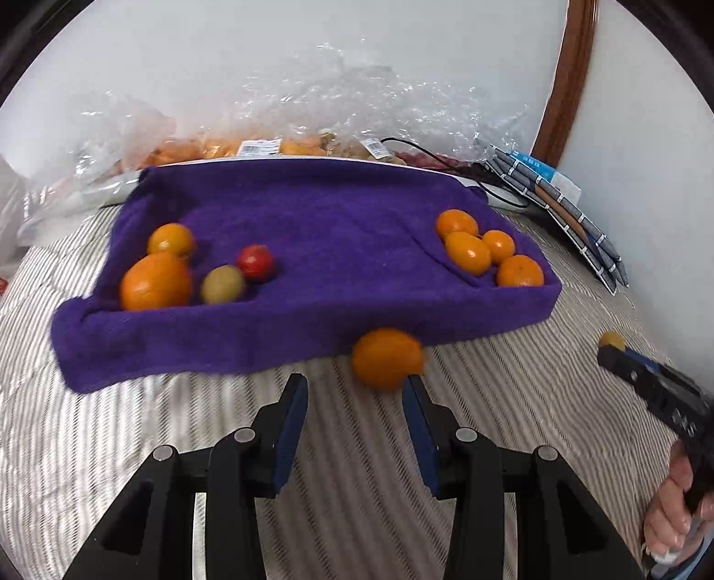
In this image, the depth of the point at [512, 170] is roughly 35.9 centimeters.
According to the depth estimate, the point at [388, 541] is 8.3 centimeters from the camera.
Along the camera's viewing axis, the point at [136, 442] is 9.0 centimeters out.
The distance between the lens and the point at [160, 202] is 19.1 centimeters.
